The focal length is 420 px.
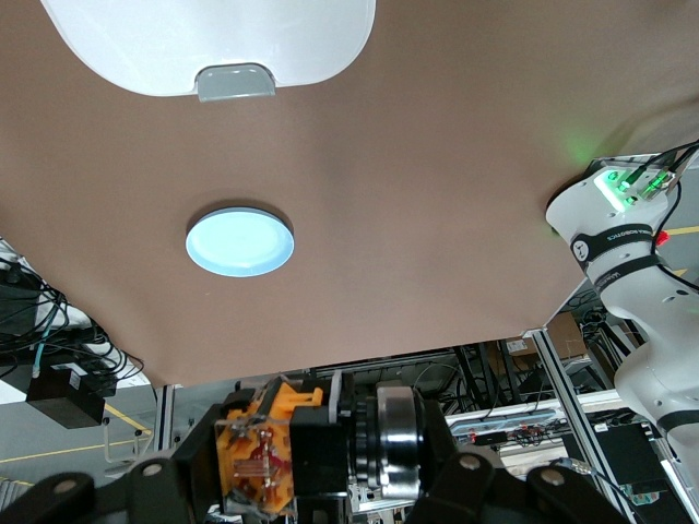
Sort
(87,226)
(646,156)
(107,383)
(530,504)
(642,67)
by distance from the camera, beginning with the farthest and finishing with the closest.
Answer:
(107,383) → (646,156) → (87,226) → (642,67) → (530,504)

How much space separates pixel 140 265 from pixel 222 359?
457 mm

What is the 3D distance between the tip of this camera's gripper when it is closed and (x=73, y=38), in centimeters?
33.1

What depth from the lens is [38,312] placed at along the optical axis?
81.5 centimetres

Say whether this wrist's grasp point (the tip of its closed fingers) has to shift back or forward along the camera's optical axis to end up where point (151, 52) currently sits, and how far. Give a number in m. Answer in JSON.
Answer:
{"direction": "forward", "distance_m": 0.161}

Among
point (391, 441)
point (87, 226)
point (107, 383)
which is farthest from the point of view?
point (107, 383)

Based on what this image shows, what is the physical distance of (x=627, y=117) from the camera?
0.662 metres

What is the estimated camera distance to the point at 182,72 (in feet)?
1.117

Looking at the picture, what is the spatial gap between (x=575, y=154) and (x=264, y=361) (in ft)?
3.030

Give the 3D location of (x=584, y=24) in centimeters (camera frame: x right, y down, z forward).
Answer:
(29.3, -30.1, 52.5)

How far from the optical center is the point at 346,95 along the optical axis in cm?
55.3

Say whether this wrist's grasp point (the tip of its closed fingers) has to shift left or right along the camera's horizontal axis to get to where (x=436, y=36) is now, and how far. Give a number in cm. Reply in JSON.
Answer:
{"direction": "right", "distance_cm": 11.3}

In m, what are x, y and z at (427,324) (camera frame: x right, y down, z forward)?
(0.209, 0.169, 1.170)

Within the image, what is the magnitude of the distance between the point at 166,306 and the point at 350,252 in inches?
16.10

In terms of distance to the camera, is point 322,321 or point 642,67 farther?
point 322,321

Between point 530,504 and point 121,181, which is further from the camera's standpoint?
point 121,181

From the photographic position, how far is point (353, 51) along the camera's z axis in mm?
350

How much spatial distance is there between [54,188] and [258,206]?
290 mm

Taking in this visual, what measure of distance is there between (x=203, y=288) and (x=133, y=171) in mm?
319

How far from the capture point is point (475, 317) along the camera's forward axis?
1.178m

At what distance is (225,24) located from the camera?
31.6cm

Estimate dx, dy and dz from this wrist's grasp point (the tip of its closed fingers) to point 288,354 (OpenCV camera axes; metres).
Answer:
(-0.166, 0.195, 1.024)

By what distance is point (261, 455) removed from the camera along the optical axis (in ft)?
0.425

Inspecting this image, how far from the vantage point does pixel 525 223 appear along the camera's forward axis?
0.848 metres

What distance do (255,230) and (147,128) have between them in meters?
0.243

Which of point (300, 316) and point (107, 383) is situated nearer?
point (300, 316)

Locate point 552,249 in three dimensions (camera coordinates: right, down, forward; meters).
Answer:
(0.450, -0.032, 0.946)
